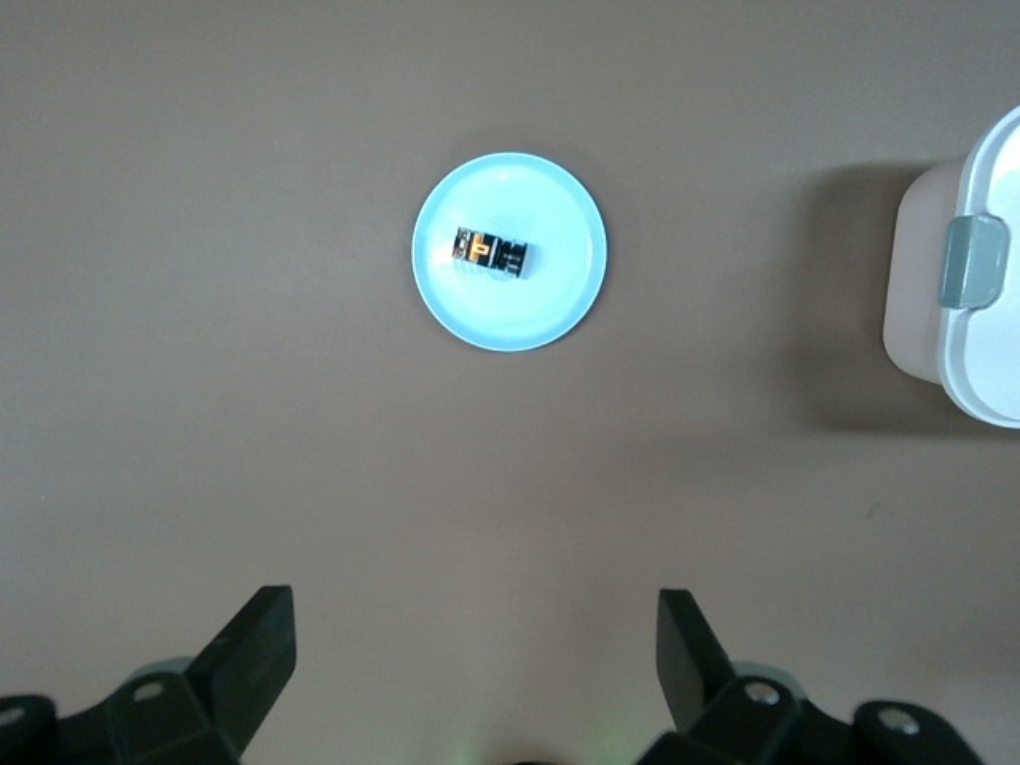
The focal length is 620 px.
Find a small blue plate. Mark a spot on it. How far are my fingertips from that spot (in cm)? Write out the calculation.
Where the fingertips would meet: pixel (476, 622), depth ≈ 16.4 cm
Small blue plate: pixel (534, 309), depth ≈ 60.3 cm
Ahead = object depth − fingertip depth = 60.3 − 16.4 = 43.9 cm
Right of the fingertips ≈ 2.9 cm
Down from the fingertips ≈ -14.0 cm
Total distance = √(ahead² + right² + down²) = √(43.9² + 2.9² + (-14.0)²) = 46.2 cm
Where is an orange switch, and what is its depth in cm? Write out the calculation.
Position in the image: (491, 252)
Opposite edges: (455, 241), (524, 261)
Span in pixels = √((524 − 455)² + (261 − 241)²) = 72 px
Physical span ≈ 6.6 cm
Distance = focal length × physical span / span in pixels = 620 × 6.6 / 72 = 56.8 cm
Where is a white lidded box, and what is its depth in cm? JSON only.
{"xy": [974, 343], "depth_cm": 44.1}
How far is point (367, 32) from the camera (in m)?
0.577
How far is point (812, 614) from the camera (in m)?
0.643
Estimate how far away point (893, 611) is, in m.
0.637
